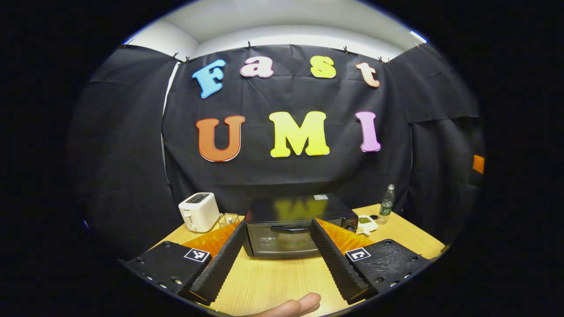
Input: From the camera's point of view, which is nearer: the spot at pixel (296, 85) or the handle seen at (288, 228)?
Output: The handle seen at (288, 228) is closer.
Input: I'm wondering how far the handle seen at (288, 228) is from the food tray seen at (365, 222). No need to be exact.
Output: approx 39 cm
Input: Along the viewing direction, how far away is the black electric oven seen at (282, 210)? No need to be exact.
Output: 40 cm, roughly.
